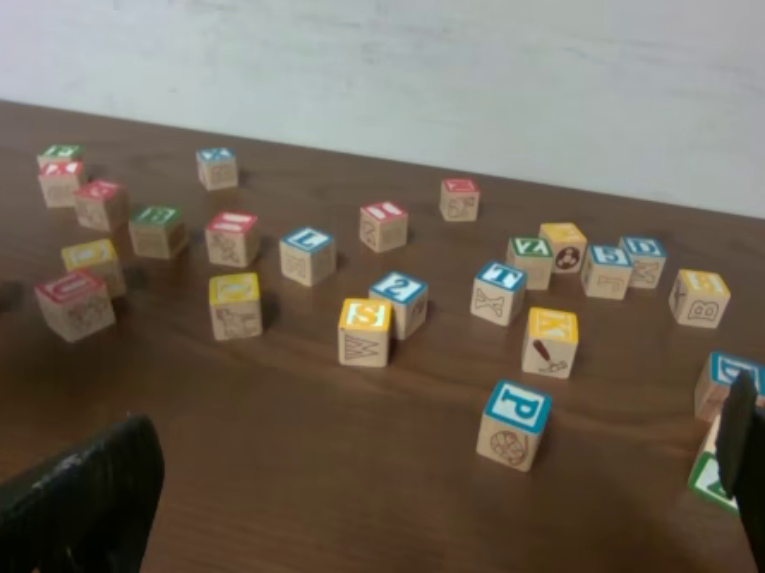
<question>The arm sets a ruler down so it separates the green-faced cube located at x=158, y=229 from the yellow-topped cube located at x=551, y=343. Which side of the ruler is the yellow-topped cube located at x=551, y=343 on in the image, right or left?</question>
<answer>right</answer>
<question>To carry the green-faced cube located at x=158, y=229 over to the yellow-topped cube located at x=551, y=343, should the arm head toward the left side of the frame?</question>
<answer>no</answer>
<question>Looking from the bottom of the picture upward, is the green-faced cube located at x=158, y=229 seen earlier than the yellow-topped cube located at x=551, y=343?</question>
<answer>no</answer>
